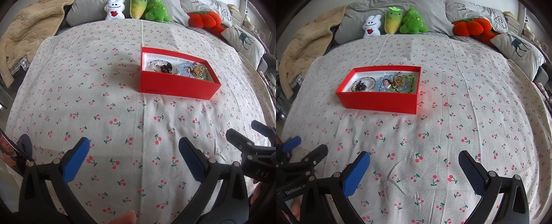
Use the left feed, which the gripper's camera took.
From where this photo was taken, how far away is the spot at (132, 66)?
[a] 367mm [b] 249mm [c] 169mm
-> [b] 249mm
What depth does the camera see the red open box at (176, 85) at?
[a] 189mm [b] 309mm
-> [a] 189mm
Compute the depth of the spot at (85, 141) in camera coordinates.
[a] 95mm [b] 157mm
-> [a] 95mm
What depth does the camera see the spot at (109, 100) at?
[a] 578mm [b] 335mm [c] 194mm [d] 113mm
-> [c] 194mm
